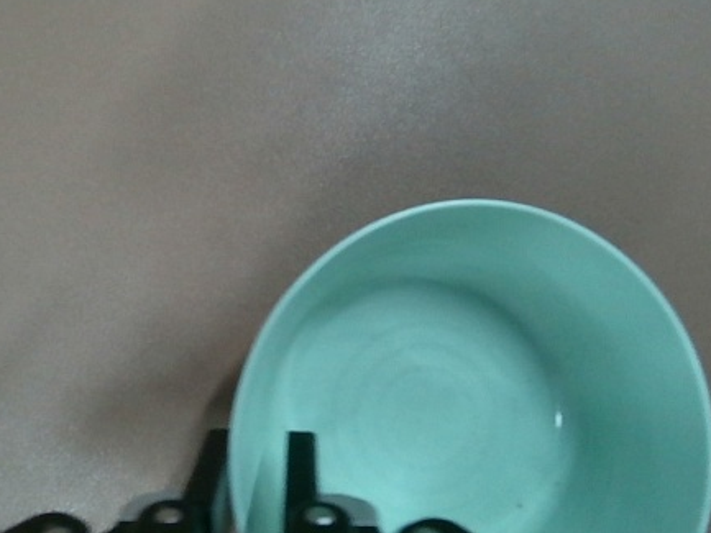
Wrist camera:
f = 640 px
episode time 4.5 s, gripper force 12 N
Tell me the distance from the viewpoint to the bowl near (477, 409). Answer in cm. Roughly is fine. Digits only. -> 20
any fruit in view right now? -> No, there's no fruit in view.
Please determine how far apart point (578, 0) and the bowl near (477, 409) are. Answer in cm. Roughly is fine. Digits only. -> 14
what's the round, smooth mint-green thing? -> It's a bowl.
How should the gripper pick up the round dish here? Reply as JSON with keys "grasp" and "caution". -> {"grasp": "pinch the rim with one finger inside and one outside", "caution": "close gently and keep it level while lifting"}
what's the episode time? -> 4.5 s
